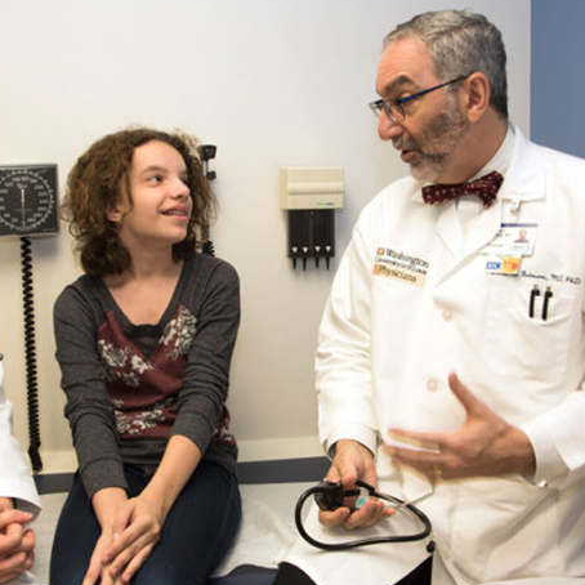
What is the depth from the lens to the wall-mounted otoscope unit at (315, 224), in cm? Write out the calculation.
Opposite edges: (305, 167), (305, 269)
Actual size across the view ≈ 31.7 cm
Size in pixels = 269 - 167 = 102 px
Focal length ≈ 690 px
Distance = focal length × actual size / size in pixels = 690 × 31.7 / 102 = 214.4 cm
